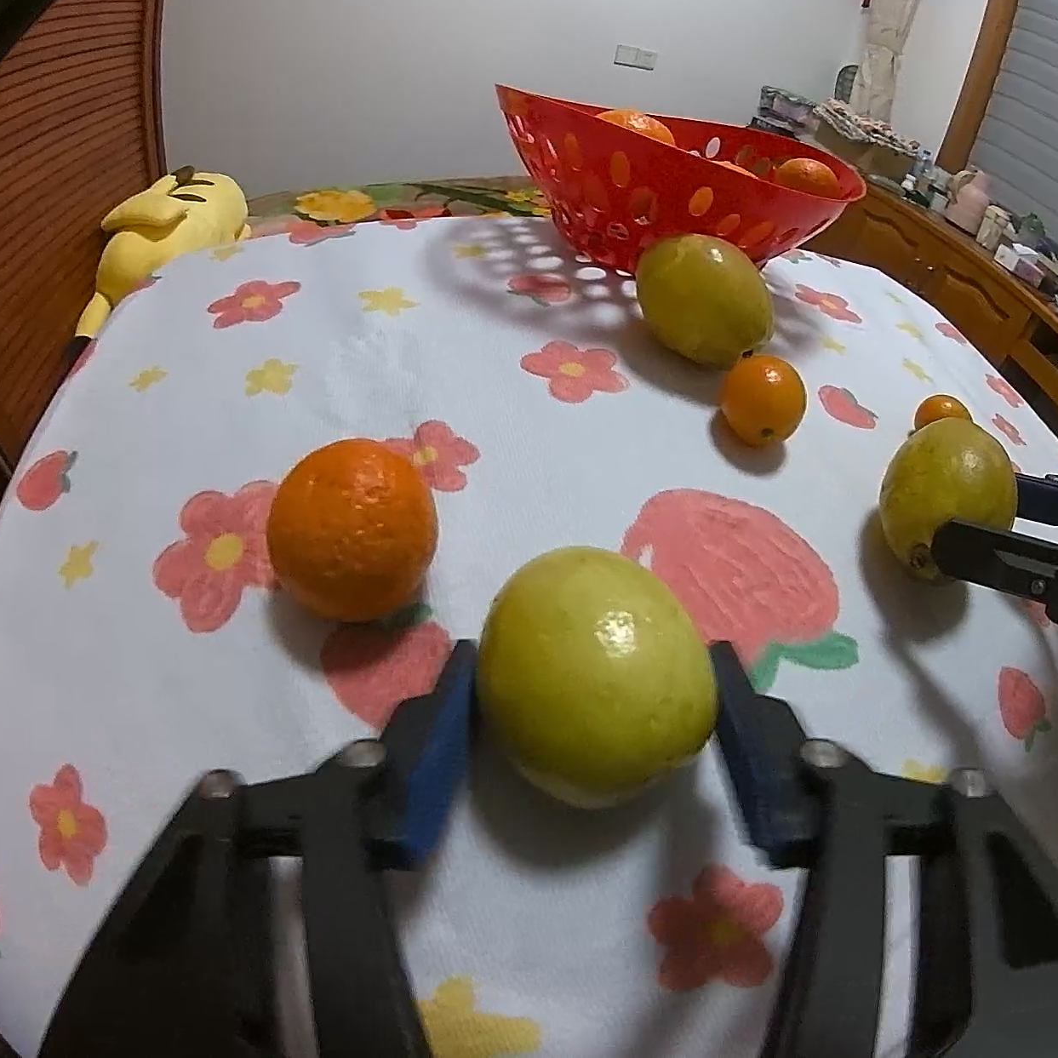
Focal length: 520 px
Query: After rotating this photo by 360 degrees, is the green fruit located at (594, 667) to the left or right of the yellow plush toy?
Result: right
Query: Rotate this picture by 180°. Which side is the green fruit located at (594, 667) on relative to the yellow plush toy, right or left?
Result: left
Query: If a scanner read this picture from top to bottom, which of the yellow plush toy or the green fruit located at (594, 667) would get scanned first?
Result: the yellow plush toy
